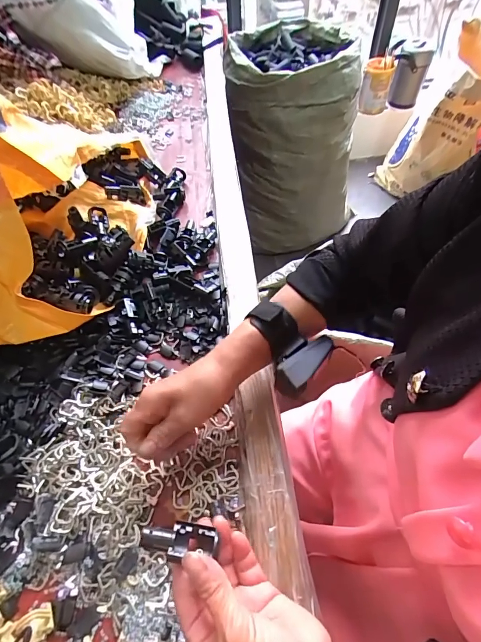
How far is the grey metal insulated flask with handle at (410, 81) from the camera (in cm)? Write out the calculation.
Edge pixels: (416, 51), (398, 109)
Physical size ~ 25.1 cm
Size in the image = sqrt((416 - 398)**2 + (109 - 51)**2) = 61 px
Focal length ~ 370 px
Depth = focal length * physical size / size in the image = 370 * 25.1 / 61 = 152.2 cm
